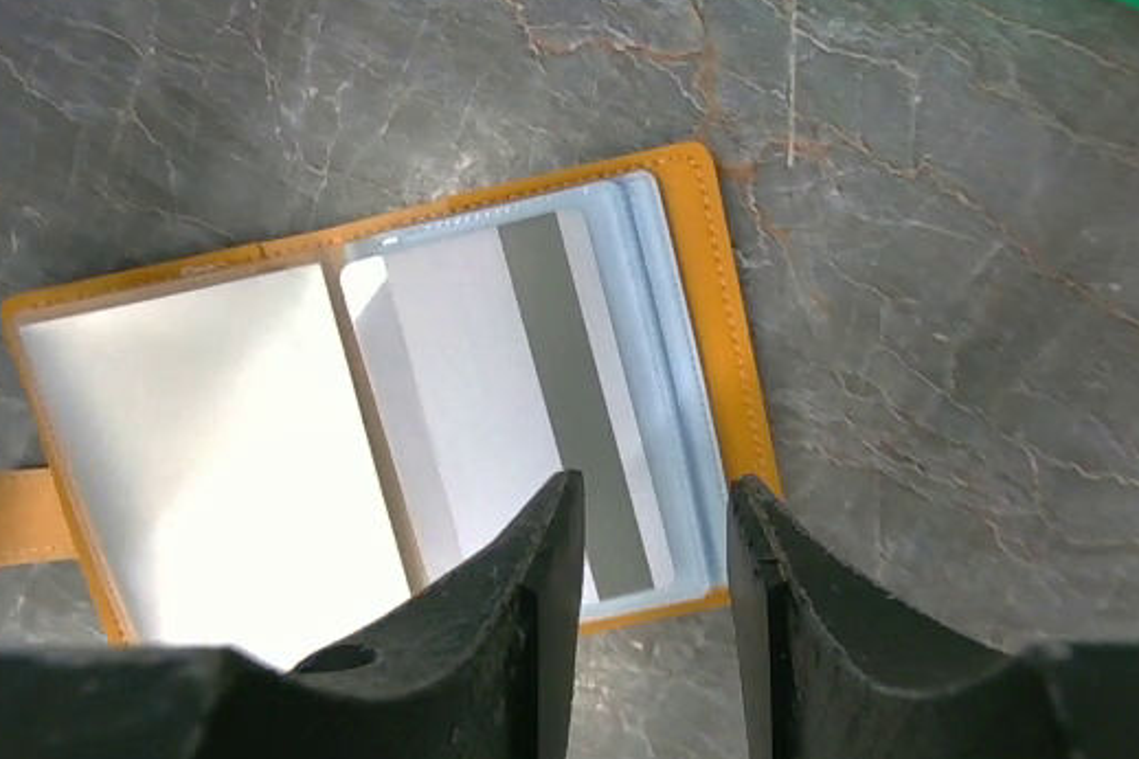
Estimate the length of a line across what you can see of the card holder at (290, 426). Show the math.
Real size ≈ 16.1 cm
Edges: (68, 519), (752, 362)
Size in pixels = √((752 − 68)² + (519 − 362)²) = 702 px
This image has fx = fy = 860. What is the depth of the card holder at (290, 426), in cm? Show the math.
Distance = focal length × real size ÷ size in pixels = 860 × 16.1 ÷ 702 = 19.7 cm
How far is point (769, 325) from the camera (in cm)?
19.6
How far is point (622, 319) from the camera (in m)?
0.20
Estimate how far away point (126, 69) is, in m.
0.19
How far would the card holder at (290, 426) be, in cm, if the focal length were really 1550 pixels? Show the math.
Distance = focal length × real size ÷ size in pixels = 1550 × 16.1 ÷ 702 = 35.5 cm
